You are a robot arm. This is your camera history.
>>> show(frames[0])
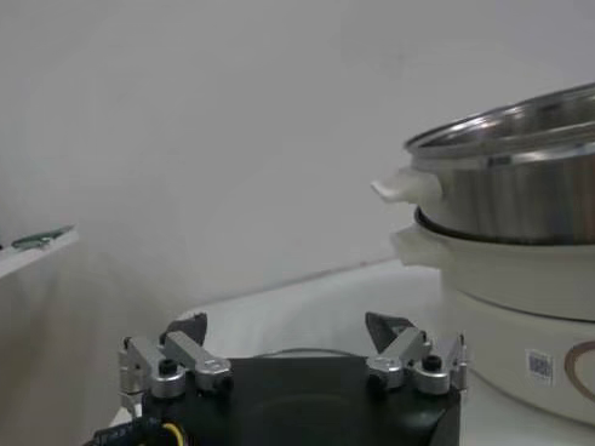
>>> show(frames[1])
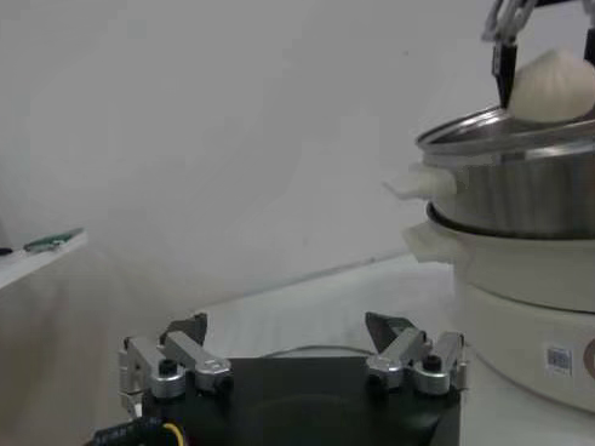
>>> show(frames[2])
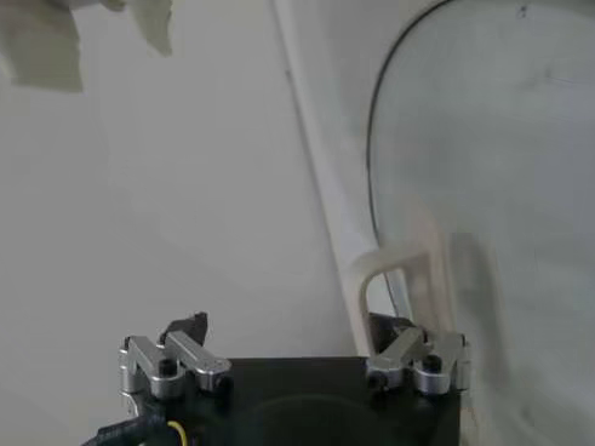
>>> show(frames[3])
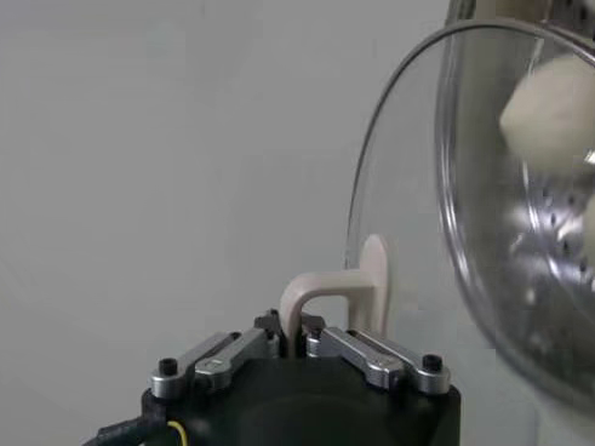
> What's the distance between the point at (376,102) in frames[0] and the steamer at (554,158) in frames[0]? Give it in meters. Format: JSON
{"answer_m": 0.435}
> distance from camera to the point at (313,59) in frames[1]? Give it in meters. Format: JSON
{"answer_m": 0.640}
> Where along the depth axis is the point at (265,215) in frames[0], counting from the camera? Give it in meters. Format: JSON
{"answer_m": 0.702}
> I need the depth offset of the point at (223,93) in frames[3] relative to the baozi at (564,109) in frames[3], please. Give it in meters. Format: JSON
{"answer_m": 0.257}
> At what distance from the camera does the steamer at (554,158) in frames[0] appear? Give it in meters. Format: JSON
{"answer_m": 0.247}
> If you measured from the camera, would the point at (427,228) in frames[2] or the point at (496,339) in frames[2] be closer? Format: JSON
{"answer": "point at (496,339) in frames[2]"}
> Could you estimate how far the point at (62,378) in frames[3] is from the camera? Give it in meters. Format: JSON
{"answer_m": 0.573}
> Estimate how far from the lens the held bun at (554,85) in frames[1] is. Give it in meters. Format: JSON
{"answer_m": 0.378}
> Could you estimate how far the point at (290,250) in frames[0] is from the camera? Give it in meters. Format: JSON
{"answer_m": 0.718}
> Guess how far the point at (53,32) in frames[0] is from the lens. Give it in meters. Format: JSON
{"answer_m": 0.635}
